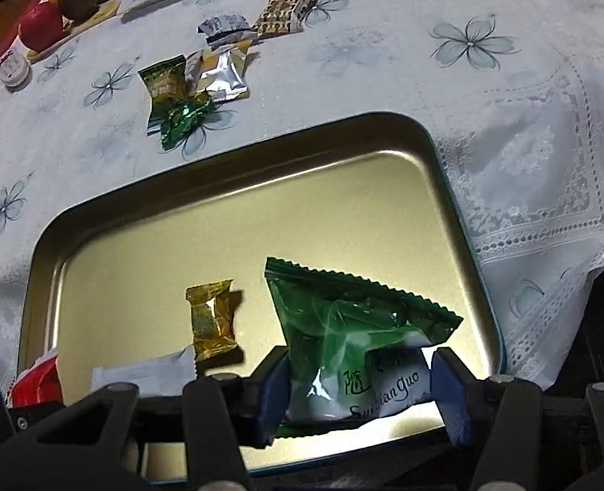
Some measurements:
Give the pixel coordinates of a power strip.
I don't see a power strip.

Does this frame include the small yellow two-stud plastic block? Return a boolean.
false

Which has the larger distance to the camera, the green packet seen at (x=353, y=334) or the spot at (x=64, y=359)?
I think the spot at (x=64, y=359).

